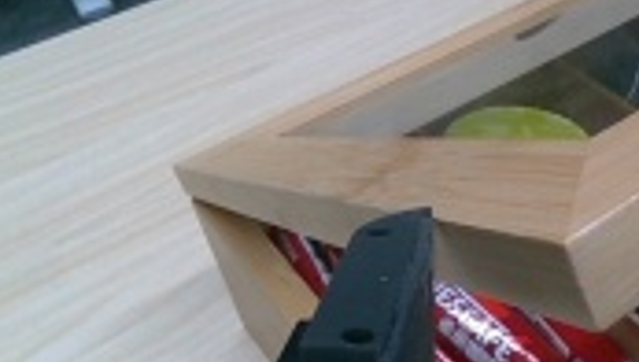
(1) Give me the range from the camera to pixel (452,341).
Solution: 0.224 m
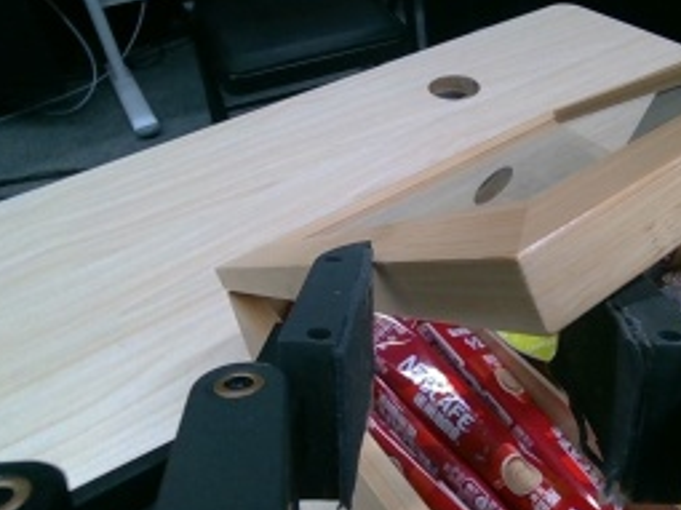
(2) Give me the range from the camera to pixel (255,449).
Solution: 0.059 m
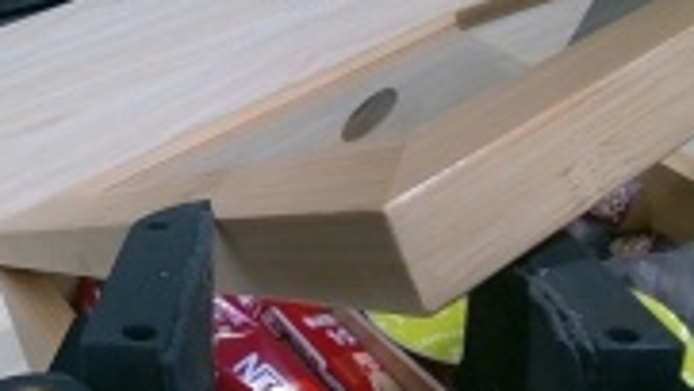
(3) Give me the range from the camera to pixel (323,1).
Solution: 0.555 m
